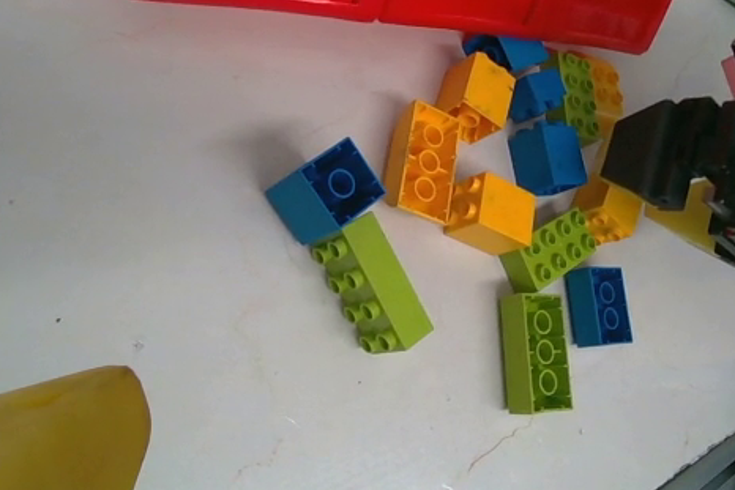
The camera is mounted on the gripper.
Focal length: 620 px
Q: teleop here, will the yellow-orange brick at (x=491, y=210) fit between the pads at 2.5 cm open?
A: No.
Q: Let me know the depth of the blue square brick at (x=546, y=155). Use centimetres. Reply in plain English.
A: The blue square brick at (x=546, y=155) sits about 37.2 cm away.
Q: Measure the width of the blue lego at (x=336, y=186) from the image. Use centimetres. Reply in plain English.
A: Approximately 3.1 cm.
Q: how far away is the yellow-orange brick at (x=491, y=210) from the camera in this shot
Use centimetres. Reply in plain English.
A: Approximately 33.2 cm.
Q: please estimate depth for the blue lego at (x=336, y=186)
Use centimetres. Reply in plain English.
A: I'd estimate 28.0 cm.
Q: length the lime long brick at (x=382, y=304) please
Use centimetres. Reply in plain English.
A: It's about 6.0 cm long.
